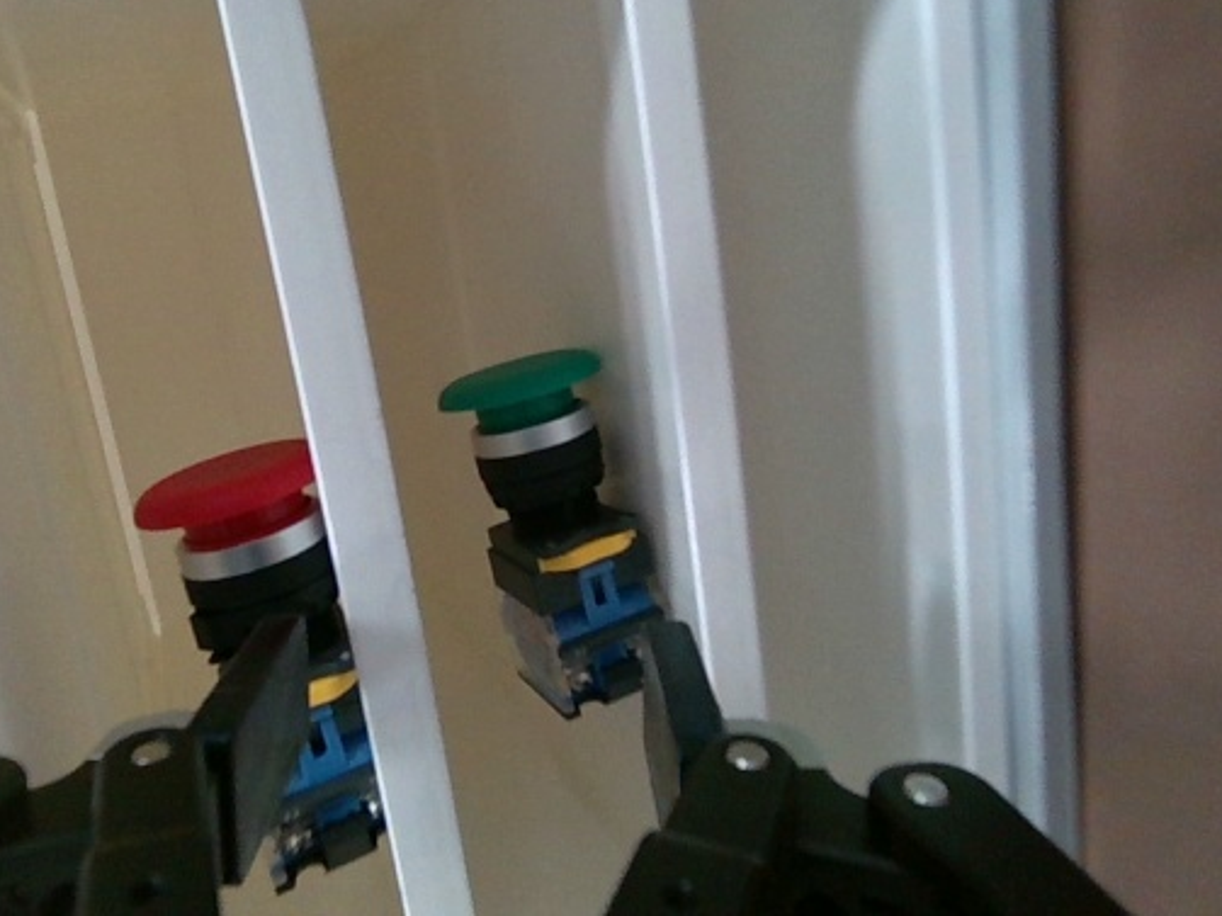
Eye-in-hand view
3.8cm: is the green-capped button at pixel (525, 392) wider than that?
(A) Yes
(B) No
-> (B)
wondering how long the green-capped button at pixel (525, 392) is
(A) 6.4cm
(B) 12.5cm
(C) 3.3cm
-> (C)
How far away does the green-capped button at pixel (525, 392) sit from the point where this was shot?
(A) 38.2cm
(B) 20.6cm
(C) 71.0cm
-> (B)
